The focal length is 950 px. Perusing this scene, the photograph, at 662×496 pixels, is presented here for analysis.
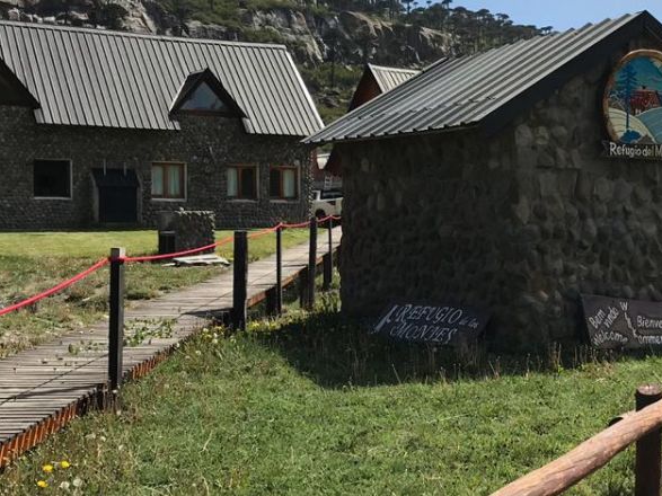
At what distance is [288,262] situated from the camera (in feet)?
62.3

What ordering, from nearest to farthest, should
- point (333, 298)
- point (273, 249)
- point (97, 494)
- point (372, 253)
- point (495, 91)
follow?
1. point (97, 494)
2. point (495, 91)
3. point (372, 253)
4. point (333, 298)
5. point (273, 249)

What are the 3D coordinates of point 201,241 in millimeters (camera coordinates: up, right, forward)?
(138, -2853, 21541)

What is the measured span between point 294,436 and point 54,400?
1.86m

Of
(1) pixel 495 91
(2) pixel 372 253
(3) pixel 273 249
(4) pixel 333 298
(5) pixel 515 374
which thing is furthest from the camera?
(3) pixel 273 249

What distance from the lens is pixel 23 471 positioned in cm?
626

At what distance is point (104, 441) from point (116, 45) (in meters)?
30.9

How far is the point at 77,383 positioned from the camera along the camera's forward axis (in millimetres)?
8028

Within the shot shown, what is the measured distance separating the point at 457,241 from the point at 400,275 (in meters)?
1.35

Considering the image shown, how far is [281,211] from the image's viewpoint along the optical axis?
35.2 m

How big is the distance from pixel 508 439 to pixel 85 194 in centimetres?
2806

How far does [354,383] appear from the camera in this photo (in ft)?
29.3

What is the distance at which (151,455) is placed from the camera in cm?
666

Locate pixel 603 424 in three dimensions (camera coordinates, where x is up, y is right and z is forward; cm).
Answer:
(-134, 207, 700)

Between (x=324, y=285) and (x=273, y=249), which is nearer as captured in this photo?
(x=324, y=285)

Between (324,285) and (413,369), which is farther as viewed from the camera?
(324,285)

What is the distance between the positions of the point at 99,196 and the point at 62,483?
27.8 meters

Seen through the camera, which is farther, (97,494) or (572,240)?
(572,240)

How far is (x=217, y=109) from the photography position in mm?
33845

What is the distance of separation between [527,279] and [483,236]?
0.77 metres

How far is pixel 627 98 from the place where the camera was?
10.8 metres

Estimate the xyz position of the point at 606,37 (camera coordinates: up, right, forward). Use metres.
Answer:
(2.41, 3.14, 10.52)

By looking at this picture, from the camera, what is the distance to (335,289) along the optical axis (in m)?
17.7
